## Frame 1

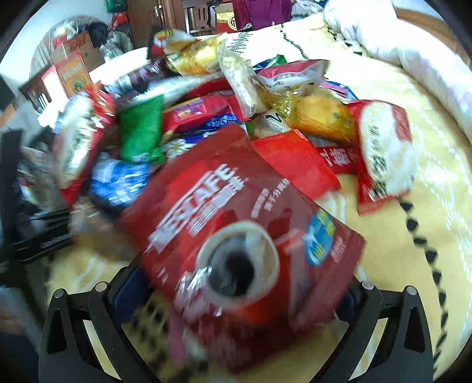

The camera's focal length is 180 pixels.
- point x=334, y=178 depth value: 127 mm.
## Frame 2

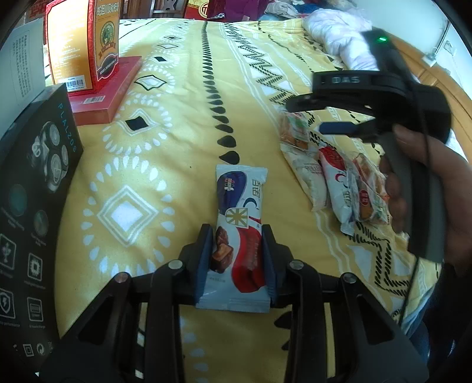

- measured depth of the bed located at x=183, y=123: 169 mm.
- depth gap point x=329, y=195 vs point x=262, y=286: 74 mm.
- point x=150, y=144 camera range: 143 mm.
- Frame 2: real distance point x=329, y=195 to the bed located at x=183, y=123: 159 mm.
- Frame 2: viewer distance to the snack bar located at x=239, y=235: 97 mm.
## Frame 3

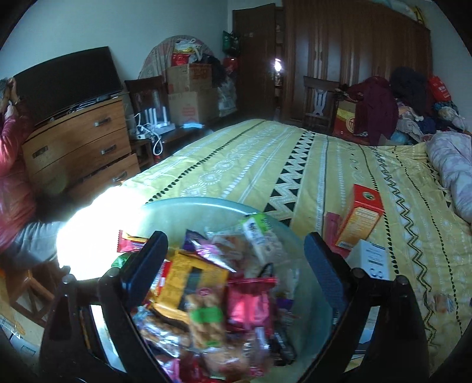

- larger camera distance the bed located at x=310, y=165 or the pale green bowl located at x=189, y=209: The bed.
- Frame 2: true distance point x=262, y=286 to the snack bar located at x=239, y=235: 31 mm.
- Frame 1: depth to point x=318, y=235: 72 mm.
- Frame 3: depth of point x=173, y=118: 1550 mm.
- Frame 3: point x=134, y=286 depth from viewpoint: 64 mm.
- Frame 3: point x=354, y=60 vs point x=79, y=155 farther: Point x=354, y=60.
